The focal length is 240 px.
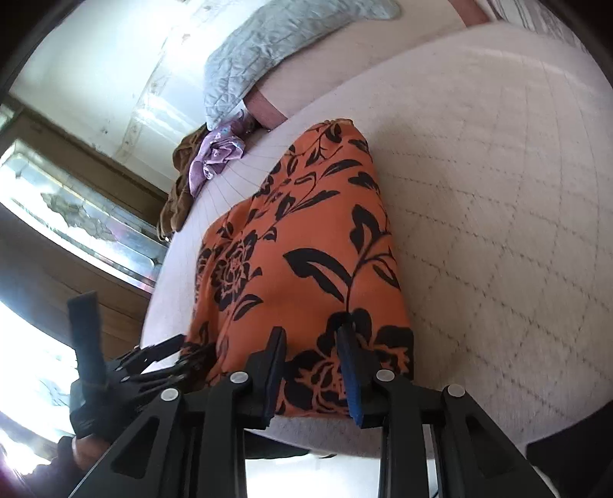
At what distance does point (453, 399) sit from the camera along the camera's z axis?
6.2 cm

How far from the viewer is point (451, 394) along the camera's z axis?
0.212ft

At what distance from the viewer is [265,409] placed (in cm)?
6.9

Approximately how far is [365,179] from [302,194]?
0.05 meters

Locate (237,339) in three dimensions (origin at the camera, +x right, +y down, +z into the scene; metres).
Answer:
(-0.052, 0.049, 0.155)

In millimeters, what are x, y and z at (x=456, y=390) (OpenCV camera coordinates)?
(53, 44, 66)

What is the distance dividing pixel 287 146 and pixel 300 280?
0.35 meters

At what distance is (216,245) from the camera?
0.25 metres

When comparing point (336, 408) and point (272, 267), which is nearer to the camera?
point (336, 408)

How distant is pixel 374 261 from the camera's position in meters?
0.13

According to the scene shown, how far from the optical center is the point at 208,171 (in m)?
0.60

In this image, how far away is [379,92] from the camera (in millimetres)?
297

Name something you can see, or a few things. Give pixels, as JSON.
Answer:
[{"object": "pale wall", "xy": [77, 58]}, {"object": "grey quilt", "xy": [268, 50]}]

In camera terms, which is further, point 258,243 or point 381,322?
point 258,243

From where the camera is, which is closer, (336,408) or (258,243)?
(336,408)

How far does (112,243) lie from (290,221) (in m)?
1.13

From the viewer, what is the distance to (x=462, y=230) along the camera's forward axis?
0.14 metres

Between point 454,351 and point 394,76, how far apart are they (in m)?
0.43
